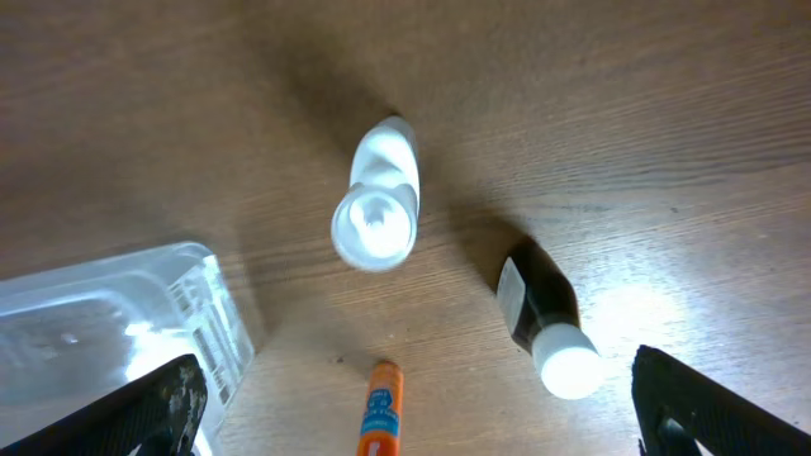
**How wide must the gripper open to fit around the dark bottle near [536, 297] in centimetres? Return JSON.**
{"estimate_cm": 4.2}

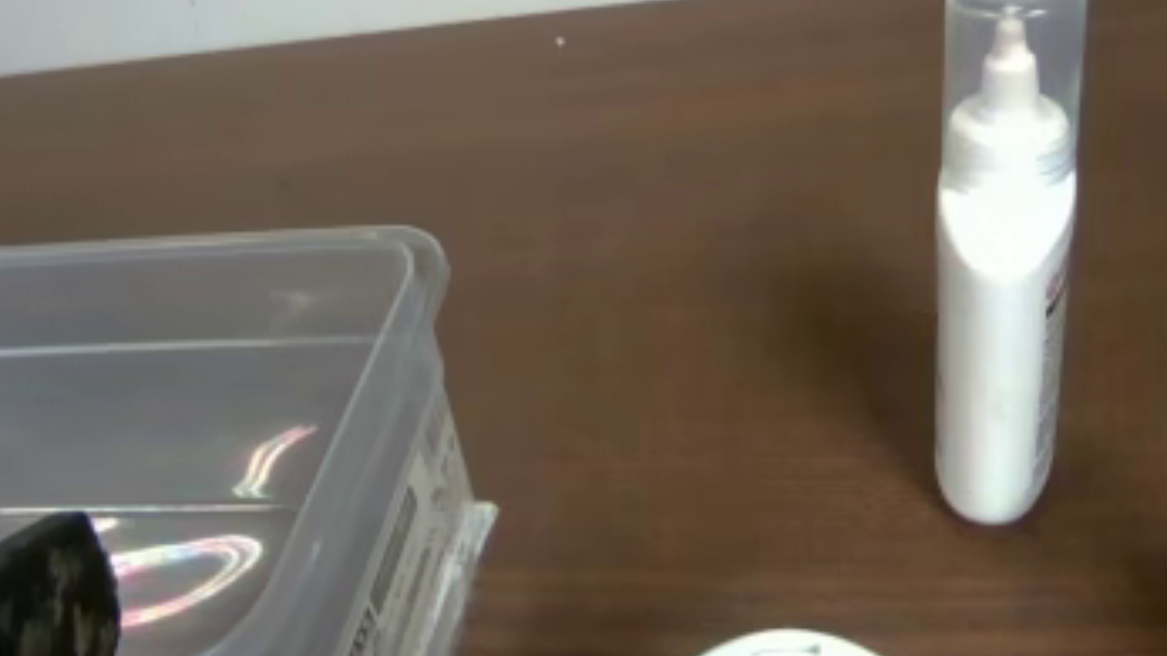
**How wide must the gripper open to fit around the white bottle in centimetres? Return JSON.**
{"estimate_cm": 2.8}

